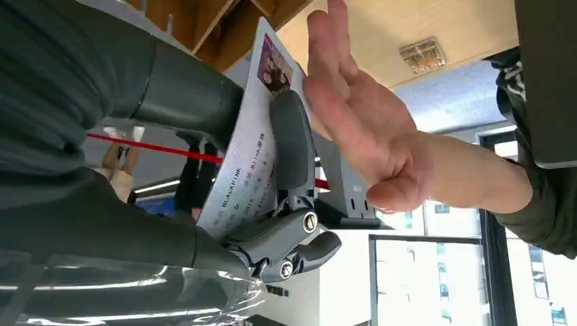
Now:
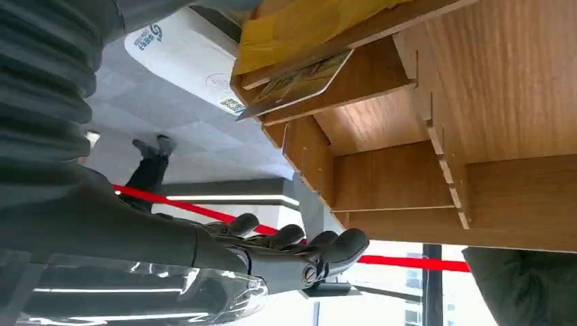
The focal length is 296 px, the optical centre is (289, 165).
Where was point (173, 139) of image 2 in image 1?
hidden
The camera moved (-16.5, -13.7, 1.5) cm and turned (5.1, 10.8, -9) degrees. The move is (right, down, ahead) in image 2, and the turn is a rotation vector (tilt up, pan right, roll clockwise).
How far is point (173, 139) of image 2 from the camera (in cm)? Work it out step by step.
Same point in image 1: hidden, so can't triangulate
Estimated depth ≈ 248.1 cm
